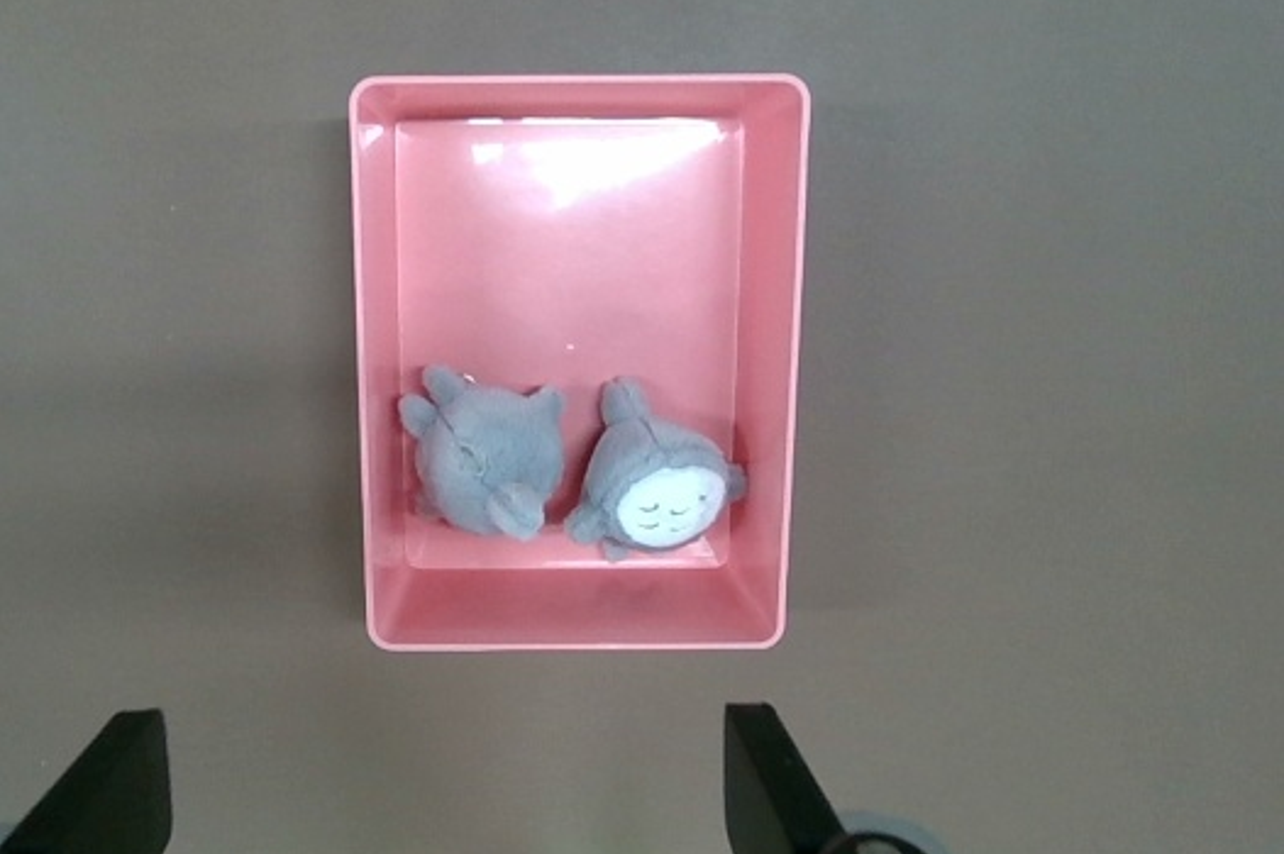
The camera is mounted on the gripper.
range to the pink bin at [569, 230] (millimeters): 602
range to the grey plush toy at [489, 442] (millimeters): 561
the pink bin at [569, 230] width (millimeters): 245
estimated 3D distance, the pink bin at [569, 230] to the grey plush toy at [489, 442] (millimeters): 147
